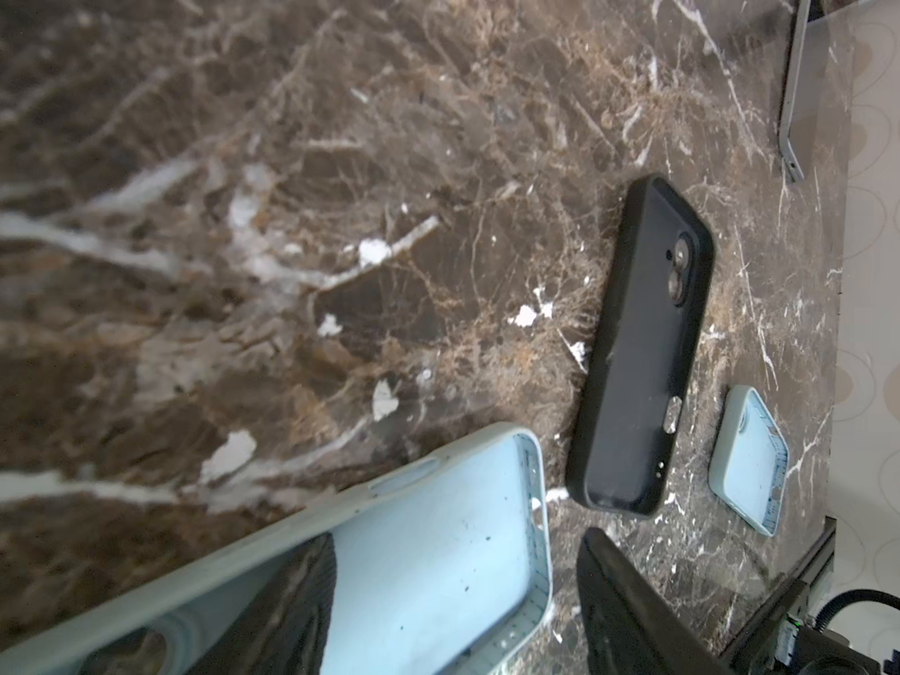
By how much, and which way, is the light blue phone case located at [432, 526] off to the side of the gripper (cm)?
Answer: 0.6 to the left
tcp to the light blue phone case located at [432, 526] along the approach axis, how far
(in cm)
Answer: 2.0
